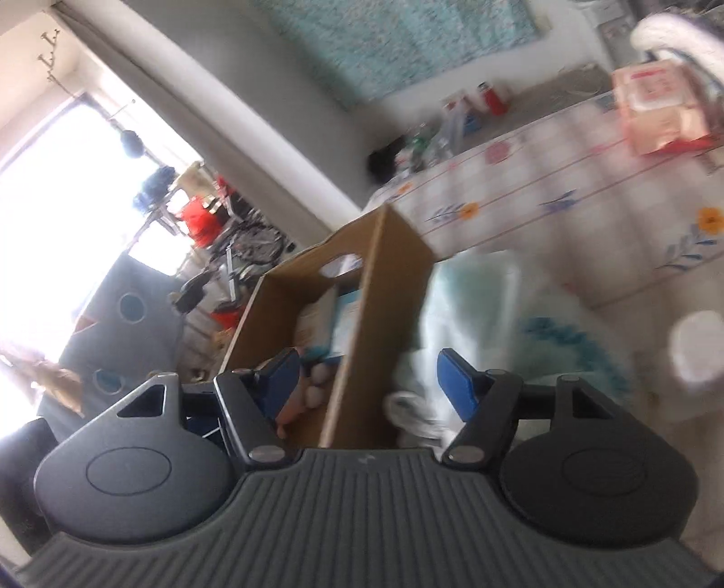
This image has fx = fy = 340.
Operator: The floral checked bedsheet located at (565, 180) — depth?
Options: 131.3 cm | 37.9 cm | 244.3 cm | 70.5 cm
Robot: 37.9 cm
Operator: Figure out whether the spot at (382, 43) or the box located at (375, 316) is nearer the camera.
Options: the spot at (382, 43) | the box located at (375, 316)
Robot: the box located at (375, 316)
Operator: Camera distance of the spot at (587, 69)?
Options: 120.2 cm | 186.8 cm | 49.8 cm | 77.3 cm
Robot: 120.2 cm
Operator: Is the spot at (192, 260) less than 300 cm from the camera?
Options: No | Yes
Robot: Yes
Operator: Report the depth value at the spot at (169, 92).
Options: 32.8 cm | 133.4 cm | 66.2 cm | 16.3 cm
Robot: 133.4 cm
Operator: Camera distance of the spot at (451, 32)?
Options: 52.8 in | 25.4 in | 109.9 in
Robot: 52.8 in
